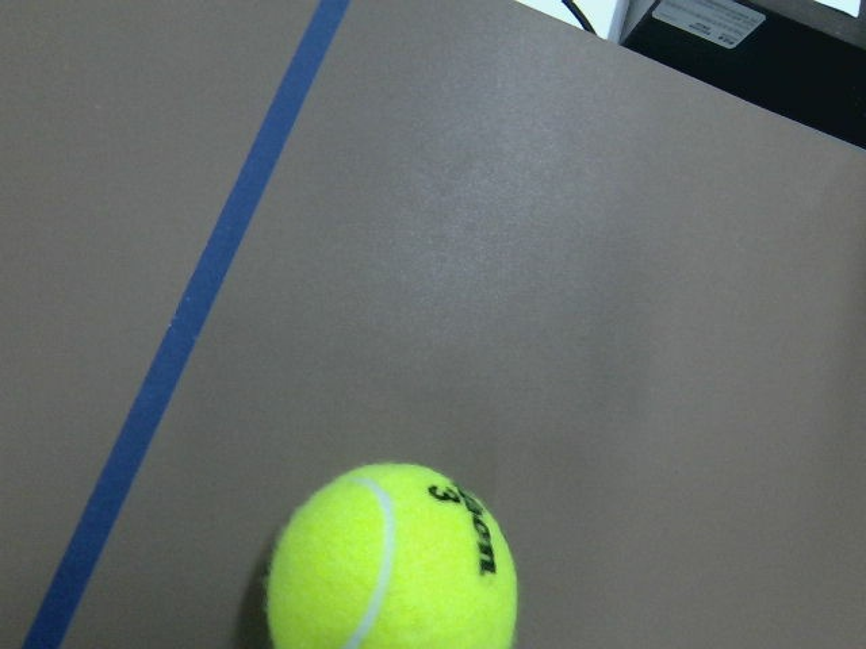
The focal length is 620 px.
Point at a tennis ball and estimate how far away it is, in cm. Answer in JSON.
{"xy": [393, 560], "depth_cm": 15.3}
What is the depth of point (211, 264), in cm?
21.5
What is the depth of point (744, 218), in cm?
25.1
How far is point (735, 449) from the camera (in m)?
0.24
